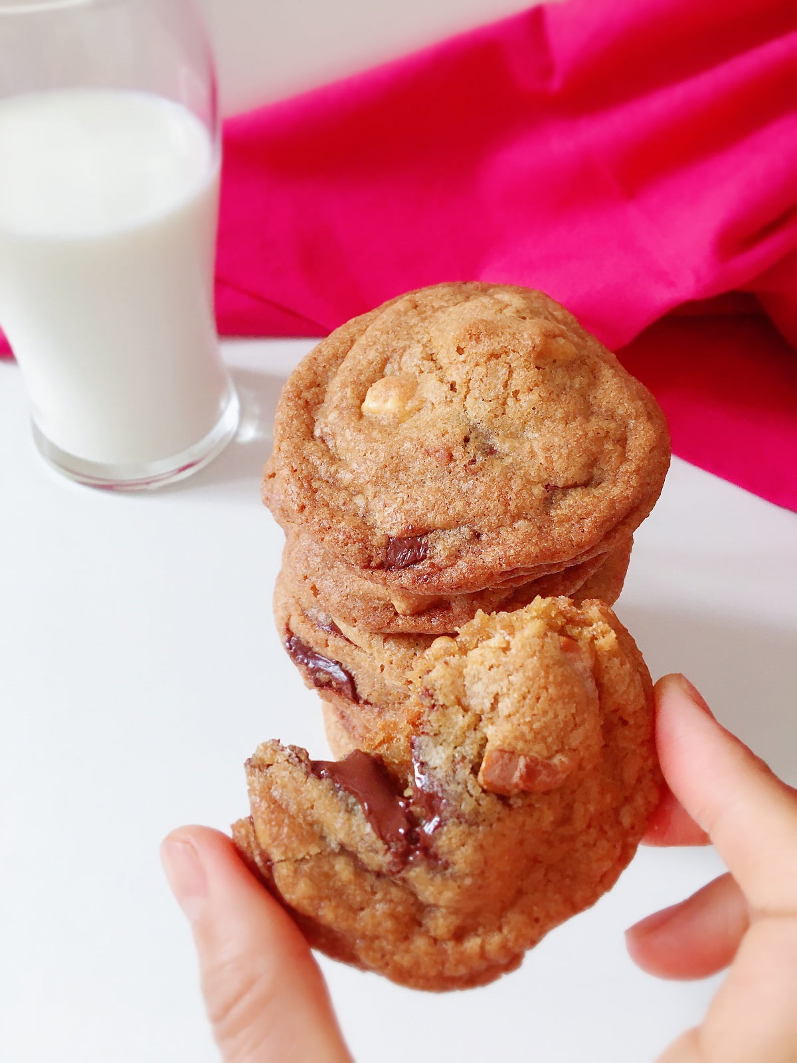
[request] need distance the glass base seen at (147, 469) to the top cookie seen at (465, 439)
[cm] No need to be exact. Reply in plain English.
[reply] Roughly 15 cm.
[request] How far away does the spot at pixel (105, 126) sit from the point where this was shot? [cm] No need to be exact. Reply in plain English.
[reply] Close to 39 cm.
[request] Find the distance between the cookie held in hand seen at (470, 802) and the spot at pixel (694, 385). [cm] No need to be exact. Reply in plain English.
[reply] About 23 cm apart.
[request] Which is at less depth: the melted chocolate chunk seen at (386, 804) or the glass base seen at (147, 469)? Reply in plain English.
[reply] The melted chocolate chunk, I think.
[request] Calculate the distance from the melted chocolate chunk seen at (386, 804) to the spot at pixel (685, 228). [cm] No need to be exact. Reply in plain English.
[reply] I get 26 cm.
